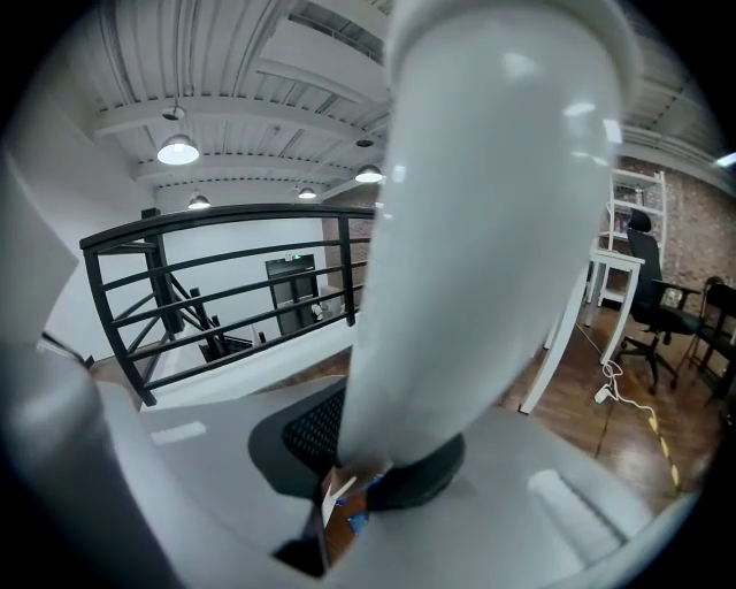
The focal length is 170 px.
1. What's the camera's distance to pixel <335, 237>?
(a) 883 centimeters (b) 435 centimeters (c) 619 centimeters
c
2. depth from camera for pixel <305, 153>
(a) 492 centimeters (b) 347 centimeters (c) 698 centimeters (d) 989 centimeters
b
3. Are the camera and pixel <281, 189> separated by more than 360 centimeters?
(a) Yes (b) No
a
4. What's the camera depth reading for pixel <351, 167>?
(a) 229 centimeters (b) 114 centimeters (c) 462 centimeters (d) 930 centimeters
c
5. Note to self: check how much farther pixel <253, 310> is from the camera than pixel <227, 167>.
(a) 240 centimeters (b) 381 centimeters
a
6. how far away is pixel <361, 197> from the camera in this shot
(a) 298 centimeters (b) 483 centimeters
b
